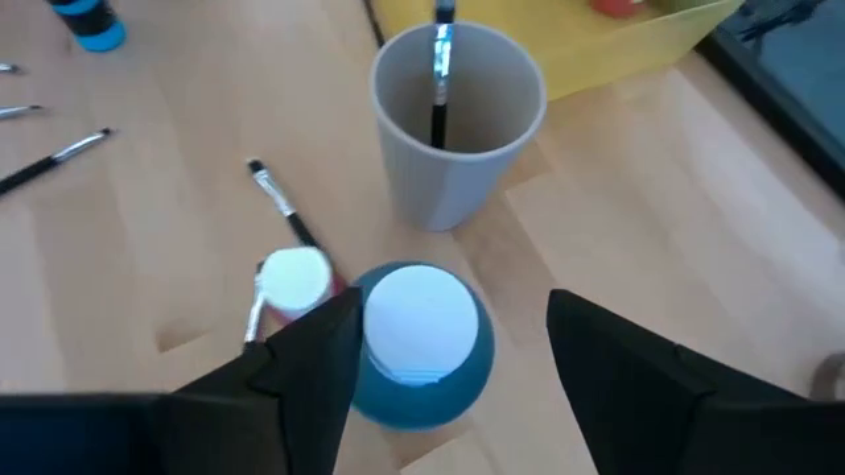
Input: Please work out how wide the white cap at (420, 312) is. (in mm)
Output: 26 millimeters
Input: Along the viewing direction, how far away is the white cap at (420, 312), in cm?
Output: 9.9 centimeters
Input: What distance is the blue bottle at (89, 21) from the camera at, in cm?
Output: 30.0 centimeters
